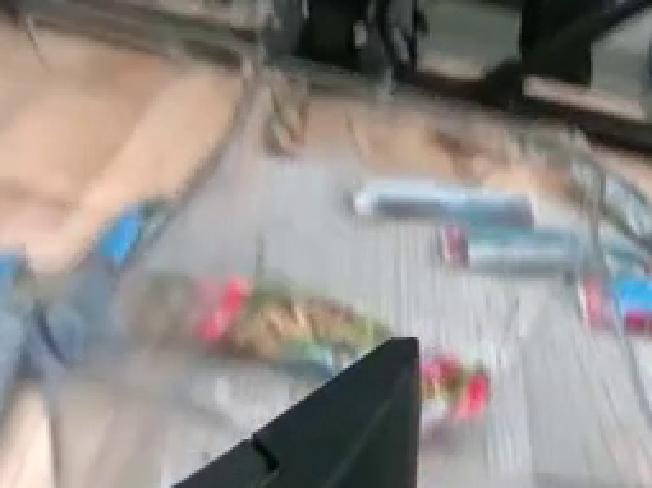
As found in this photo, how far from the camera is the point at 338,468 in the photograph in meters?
0.07

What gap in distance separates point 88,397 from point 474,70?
0.54 metres

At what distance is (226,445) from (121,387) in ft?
0.16

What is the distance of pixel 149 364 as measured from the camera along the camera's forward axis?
1.164ft

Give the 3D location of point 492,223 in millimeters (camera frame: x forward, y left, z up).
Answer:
(544, -112, 14)

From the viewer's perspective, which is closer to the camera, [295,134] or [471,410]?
[471,410]

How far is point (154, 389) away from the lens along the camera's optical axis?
342mm

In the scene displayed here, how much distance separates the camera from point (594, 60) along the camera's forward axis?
0.78 meters

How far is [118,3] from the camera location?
82.6 cm

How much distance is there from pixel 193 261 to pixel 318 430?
14.37 inches

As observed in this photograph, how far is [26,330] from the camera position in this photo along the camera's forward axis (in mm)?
340

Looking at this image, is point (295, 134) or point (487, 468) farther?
point (295, 134)

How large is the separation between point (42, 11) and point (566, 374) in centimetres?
59.2

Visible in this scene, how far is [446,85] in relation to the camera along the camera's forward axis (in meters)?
0.75

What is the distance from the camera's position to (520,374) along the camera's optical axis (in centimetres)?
39.7

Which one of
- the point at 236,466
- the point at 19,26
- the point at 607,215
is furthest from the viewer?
the point at 19,26

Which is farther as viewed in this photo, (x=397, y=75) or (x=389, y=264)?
(x=397, y=75)

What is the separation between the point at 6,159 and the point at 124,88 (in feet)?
0.53

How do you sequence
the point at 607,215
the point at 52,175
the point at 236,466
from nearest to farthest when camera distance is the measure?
the point at 236,466, the point at 52,175, the point at 607,215

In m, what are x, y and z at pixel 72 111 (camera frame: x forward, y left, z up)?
(0.606, 0.168, 0.091)

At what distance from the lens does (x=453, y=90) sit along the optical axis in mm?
754

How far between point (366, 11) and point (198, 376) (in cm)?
43.2

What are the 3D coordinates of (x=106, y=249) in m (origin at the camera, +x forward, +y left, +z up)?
(0.407, 0.098, -0.002)
